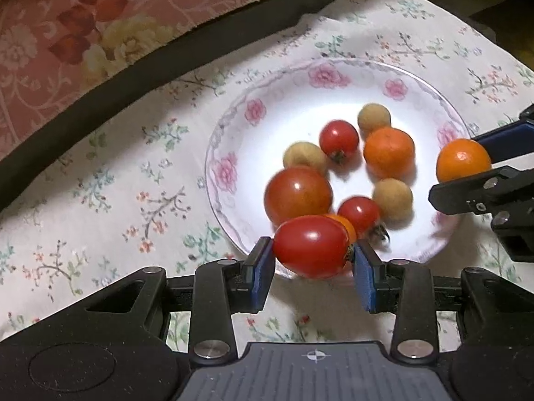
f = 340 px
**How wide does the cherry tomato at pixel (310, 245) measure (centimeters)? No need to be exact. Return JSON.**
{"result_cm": 3}

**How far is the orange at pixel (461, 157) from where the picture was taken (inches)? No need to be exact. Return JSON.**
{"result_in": 6}

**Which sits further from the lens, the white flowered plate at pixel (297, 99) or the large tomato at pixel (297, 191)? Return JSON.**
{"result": "white flowered plate"}

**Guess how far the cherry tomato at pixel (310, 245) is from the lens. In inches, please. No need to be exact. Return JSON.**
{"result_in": 6}

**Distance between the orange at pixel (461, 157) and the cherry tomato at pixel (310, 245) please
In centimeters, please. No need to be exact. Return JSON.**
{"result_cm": 9}

